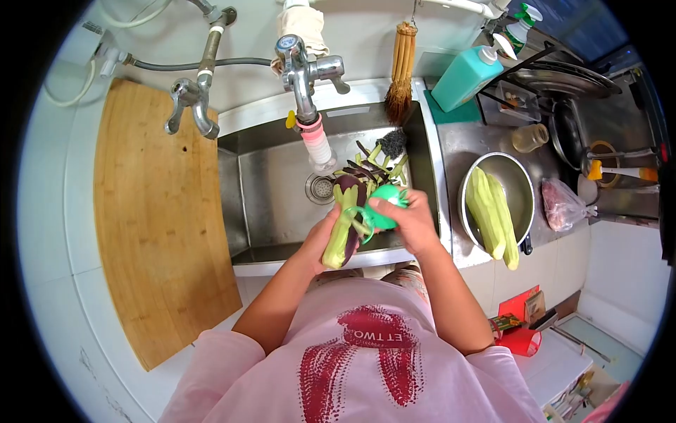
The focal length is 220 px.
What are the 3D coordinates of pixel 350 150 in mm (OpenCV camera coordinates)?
(5, -199, 687)

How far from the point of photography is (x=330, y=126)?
642mm

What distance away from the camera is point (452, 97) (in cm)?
41.2

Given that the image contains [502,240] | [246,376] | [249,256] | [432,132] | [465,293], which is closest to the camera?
[246,376]

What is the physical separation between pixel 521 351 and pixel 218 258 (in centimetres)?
169.4

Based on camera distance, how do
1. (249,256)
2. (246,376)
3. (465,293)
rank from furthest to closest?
(249,256) → (465,293) → (246,376)

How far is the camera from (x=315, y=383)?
0.534 ft

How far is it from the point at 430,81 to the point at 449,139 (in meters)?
0.174

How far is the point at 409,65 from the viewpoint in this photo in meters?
0.334

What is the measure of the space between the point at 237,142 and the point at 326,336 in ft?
2.262

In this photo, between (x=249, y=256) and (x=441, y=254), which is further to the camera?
(x=249, y=256)

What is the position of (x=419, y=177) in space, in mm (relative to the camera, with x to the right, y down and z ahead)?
(218, -106, 633)

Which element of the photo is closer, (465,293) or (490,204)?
(465,293)

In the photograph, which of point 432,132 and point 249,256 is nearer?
point 432,132

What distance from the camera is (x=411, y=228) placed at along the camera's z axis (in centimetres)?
28.0

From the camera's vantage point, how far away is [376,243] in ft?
2.048

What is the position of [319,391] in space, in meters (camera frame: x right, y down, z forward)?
(-0.028, 0.171, 0.152)

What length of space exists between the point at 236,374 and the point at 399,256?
0.427 m

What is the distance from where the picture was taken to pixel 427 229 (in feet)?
0.931

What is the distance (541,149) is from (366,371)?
31.77 inches

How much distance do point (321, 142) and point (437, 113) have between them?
37.4cm

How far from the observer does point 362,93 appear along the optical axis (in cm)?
48.9

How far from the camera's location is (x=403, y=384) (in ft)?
0.552
